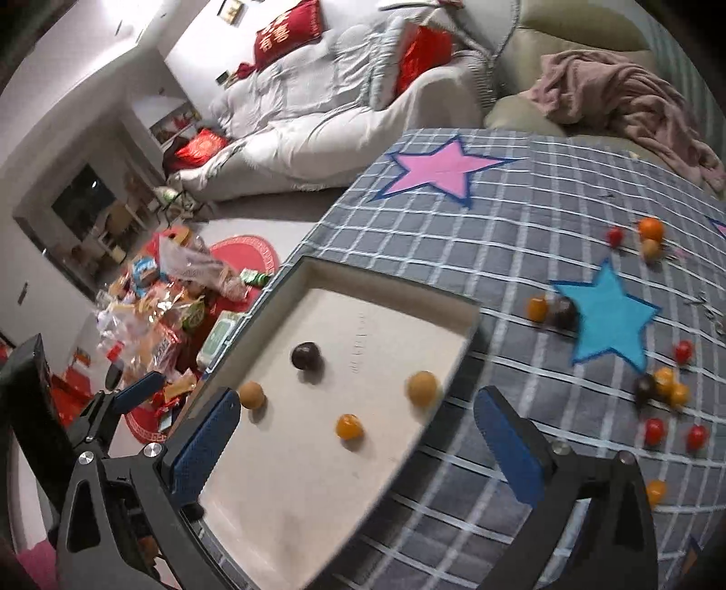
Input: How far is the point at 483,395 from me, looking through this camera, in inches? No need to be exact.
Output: around 4 inches
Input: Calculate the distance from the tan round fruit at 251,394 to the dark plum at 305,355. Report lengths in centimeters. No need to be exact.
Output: around 7 centimeters
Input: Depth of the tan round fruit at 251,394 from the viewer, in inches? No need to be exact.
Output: around 10 inches
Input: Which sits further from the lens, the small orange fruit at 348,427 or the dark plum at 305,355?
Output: the dark plum
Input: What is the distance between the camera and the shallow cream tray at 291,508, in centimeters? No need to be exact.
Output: around 19 centimeters
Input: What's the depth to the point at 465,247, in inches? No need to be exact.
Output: around 11 inches
